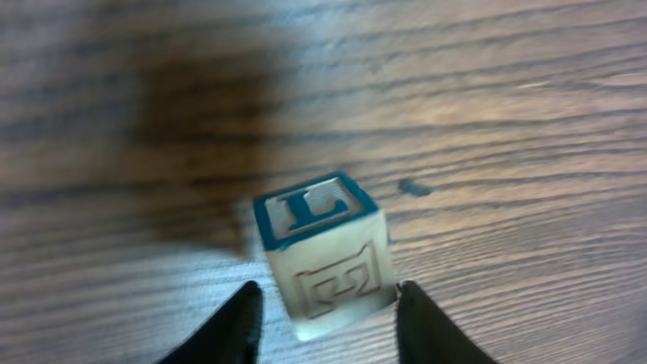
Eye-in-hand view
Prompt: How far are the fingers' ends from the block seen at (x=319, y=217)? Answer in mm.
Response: Roughly 29 mm.

